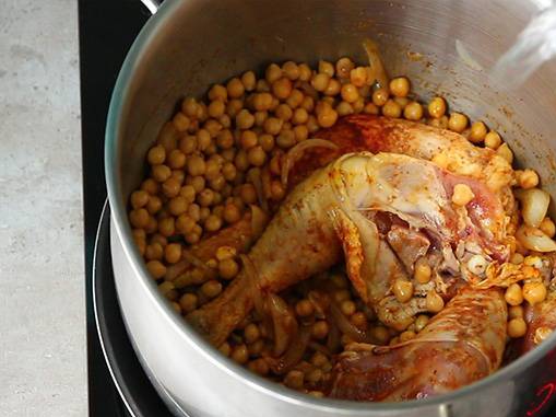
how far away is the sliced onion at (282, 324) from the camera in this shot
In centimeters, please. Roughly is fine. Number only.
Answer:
69
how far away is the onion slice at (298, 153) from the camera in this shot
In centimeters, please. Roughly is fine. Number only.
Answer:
72
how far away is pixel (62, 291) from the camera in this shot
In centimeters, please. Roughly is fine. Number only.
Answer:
81
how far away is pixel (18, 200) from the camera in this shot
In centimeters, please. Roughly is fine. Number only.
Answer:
82
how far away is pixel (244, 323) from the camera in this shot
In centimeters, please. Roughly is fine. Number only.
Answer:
69
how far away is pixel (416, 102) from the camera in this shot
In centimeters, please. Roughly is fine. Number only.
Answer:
75
